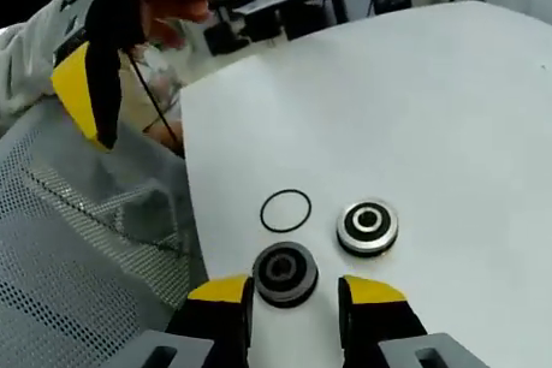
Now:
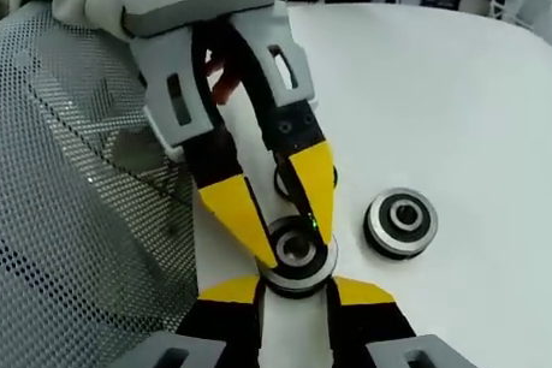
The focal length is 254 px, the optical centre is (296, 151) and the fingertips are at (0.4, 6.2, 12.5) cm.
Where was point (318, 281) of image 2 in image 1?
[305, 290]
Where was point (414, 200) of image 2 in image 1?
[372, 205]
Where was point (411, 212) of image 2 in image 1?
[371, 216]
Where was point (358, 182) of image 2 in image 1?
[328, 203]
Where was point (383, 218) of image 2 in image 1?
[348, 227]
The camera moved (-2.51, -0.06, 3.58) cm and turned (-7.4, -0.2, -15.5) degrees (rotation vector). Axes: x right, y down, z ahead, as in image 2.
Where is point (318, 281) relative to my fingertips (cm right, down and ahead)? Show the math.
Match in image 1: (305, 290)
Lens distortion: too large to triangulate
Depth by eye ≈ 11.0 cm
Right of the camera ≈ 1.0 cm
Down from the camera ≈ 6.3 cm
From the fingertips = (right, down, depth) - fingertips = (1.0, 6.3, 11.0) - (0.4, 6.2, 12.5) = (0.6, 0.1, -1.5) cm
Between the fingers? yes
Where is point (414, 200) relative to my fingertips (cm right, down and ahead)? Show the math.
Match in image 1: (372, 205)
Lens distortion: too large to triangulate
Depth by eye ≈ 13.6 cm
Right of the camera ≈ 6.9 cm
Down from the camera ≈ 2.9 cm
From the fingertips = (right, down, depth) - fingertips = (6.9, 2.9, 13.6) - (0.4, 6.2, 12.5) = (6.5, -3.3, 1.1) cm
Between the fingers? no
